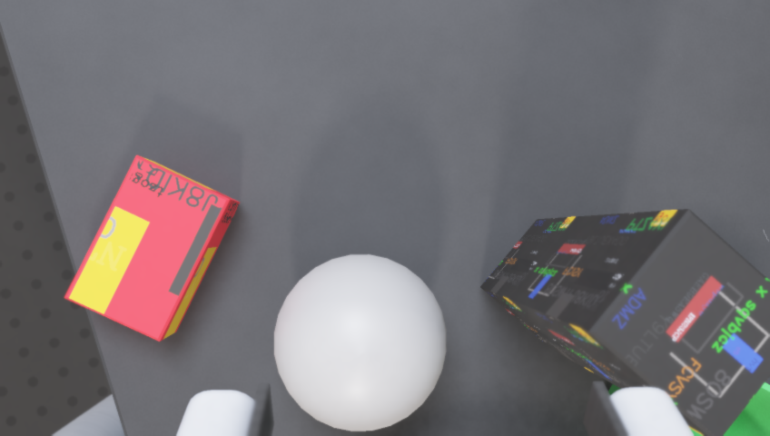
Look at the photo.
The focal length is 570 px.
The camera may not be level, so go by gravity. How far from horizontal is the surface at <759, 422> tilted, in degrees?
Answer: 86
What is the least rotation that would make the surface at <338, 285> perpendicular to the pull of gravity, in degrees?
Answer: 50
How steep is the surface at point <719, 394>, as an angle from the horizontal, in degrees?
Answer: 0
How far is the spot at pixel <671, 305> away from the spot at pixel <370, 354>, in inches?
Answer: 3.1
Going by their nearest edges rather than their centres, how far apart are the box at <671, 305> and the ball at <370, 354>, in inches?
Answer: 0.8
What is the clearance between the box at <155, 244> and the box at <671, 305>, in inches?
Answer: 3.8
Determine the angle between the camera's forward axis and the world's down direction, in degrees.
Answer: 4
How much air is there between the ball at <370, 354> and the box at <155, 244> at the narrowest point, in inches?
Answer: 1.3
